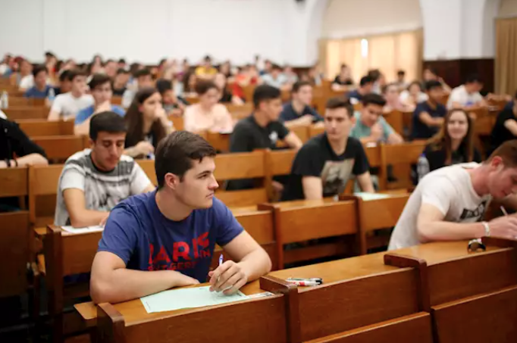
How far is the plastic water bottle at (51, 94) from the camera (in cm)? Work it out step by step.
Edges: (53, 87), (47, 104)
Actual size ~ 24.9 cm
Size in pixels = sqrt((53 - 47)**2 + (104 - 87)**2) = 18 px
Focal length ~ 630 px
Distance from the camera = focal length * actual size / size in pixels = 630 * 24.9 / 18 = 871.5 cm
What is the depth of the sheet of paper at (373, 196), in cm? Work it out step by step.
Edges: (354, 194), (389, 194)
Actual size ~ 18.7 cm
Size in pixels = 389 - 354 = 35 px
Distance from the camera = focal length * actual size / size in pixels = 630 * 18.7 / 35 = 336.6 cm
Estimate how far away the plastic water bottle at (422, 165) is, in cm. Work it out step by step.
Edges: (423, 153), (418, 182)
Actual size ~ 20.1 cm
Size in pixels = sqrt((423 - 418)**2 + (182 - 153)**2) = 29 px
Distance from the camera = focal length * actual size / size in pixels = 630 * 20.1 / 29 = 436.7 cm
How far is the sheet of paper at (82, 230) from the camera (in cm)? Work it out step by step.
Edges: (61, 229), (103, 229)
Actual size ~ 17.1 cm
Size in pixels = 103 - 61 = 42 px
Distance from the camera = focal length * actual size / size in pixels = 630 * 17.1 / 42 = 256.5 cm
